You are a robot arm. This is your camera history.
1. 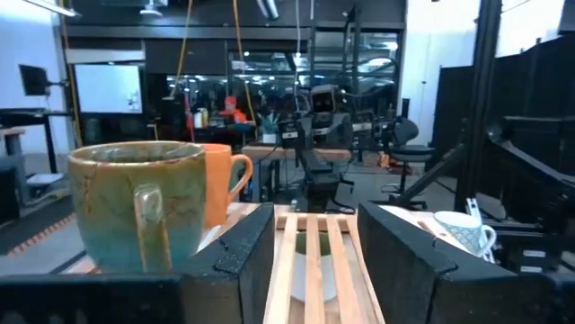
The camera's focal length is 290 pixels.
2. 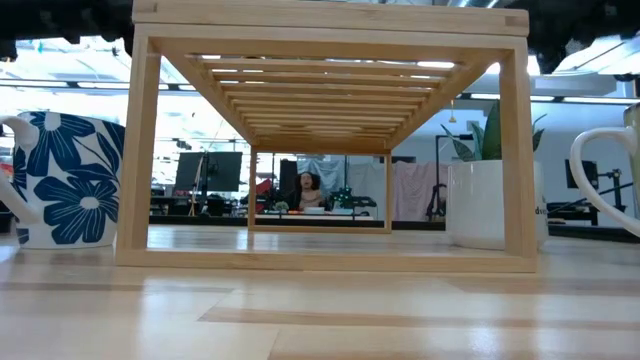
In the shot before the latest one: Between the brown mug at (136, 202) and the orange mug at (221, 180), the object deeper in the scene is the orange mug.
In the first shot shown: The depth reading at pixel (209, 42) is 14.5 ft.
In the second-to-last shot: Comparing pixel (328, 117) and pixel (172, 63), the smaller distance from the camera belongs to pixel (328, 117).
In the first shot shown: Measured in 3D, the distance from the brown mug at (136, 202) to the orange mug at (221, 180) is 0.7 ft.
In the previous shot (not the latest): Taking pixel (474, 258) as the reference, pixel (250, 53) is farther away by 14.3 ft.
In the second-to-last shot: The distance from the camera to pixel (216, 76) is 14.6 ft.
